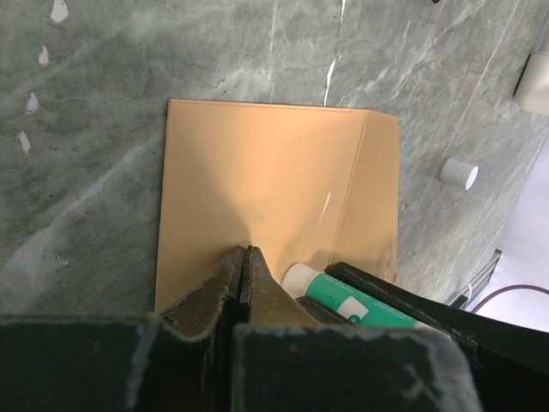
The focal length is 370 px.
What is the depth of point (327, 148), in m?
0.166
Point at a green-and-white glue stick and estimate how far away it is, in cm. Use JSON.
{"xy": [310, 282], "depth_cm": 17.4}
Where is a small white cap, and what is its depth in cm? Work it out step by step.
Position in the image: (459, 173)
Endpoints: (443, 168), (474, 179)
Span in the image = √((474 − 443)² + (179 − 168)²) = 33 px
True span ≈ 2.4 cm
Distance from the camera = focal length × true span ÷ span in the image = 370 × 2.4 ÷ 33 = 26.9 cm
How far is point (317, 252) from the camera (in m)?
0.193
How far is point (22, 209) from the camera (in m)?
0.090
